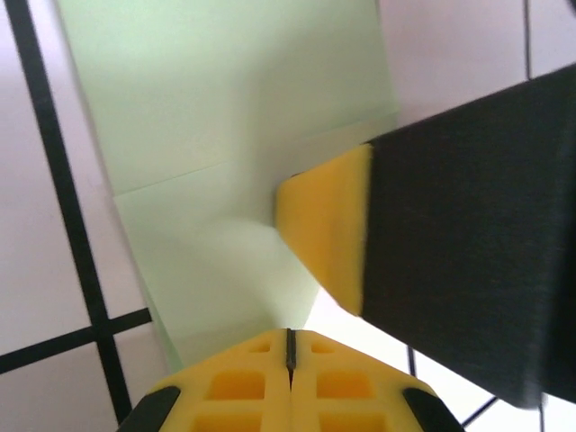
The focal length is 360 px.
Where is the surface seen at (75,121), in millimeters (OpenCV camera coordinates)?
(-46, -21, 77)

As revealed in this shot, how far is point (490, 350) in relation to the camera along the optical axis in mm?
61

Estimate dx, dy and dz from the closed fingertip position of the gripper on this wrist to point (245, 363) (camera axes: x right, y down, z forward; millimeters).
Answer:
(-10, -5, -21)

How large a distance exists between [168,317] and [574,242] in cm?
8.6

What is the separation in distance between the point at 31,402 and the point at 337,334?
3.35 inches

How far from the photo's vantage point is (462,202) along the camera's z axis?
0.199 feet

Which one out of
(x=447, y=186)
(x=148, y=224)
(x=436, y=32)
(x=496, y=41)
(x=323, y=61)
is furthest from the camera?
(x=496, y=41)

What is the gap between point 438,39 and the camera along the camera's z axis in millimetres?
136

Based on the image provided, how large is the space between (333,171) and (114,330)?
0.063 m

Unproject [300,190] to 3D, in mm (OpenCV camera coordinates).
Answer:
(3, -7, 89)

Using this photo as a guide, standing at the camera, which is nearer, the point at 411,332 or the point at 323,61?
the point at 411,332

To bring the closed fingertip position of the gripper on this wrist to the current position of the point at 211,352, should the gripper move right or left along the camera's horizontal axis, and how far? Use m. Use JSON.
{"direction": "left", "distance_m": 0.022}

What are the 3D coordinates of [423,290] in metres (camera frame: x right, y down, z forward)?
(0.025, 0.013, 0.065)

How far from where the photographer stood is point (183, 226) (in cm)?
9.1

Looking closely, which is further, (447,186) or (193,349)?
(193,349)

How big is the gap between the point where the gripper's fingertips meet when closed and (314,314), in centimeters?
2.2

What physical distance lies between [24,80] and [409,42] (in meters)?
0.119

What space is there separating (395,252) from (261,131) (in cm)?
5.3

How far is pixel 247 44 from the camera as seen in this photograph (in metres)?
0.097

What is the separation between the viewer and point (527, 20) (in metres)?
0.167

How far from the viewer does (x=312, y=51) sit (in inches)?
4.22

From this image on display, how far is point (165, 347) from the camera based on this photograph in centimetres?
9.1

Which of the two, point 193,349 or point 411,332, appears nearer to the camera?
point 411,332

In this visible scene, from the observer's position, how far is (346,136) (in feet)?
0.382

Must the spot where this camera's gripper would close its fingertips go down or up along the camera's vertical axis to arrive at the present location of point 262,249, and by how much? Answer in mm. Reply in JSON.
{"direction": "up", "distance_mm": 25}

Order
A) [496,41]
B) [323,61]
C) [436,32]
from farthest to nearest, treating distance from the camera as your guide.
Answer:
[496,41] → [436,32] → [323,61]
